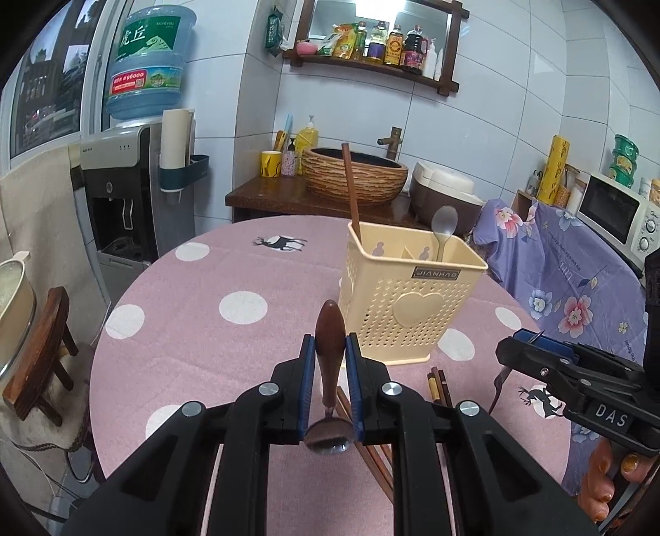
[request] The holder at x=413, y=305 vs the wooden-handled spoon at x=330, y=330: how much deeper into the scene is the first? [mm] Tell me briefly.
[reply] Around 115 millimetres deeper.
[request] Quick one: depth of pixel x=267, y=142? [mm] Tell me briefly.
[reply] Approximately 974 millimetres.
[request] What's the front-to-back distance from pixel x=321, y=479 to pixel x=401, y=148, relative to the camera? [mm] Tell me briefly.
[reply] Pixel x=401, y=148 is farther by 841 millimetres.
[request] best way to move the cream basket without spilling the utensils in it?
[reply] Keep it upright, move slowly
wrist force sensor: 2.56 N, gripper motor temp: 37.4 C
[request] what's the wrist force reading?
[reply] The wrist force sensor reads 2.56 N.
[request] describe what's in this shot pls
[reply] A gripper holds a wooden-handled spoon over a pink polka-dot tablecloth with a cream plastic basket on it, in a white-tiled room with a water dispenser and a microwave.
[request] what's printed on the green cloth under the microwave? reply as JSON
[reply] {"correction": "the cloth is purple-blue, not green", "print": "flowers"}
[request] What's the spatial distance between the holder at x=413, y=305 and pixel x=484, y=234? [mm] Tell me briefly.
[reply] Close to 644 millimetres.
